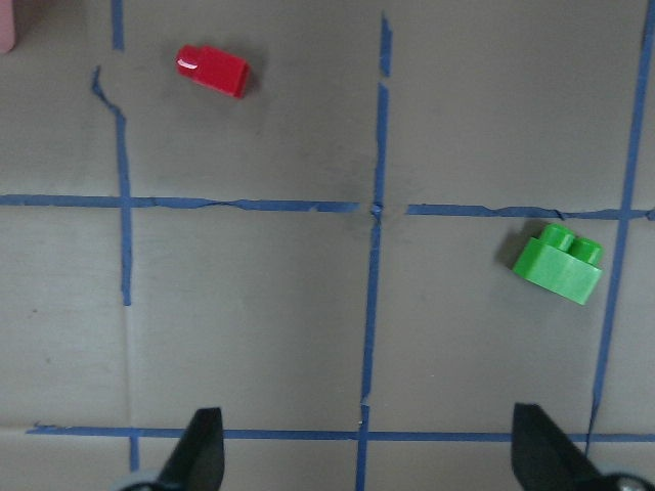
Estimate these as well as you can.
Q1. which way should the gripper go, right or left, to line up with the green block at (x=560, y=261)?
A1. right

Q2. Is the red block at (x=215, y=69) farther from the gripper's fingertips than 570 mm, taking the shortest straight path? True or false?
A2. false

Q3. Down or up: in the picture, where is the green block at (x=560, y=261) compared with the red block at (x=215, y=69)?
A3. down

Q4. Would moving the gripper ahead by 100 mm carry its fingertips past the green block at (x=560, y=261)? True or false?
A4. false

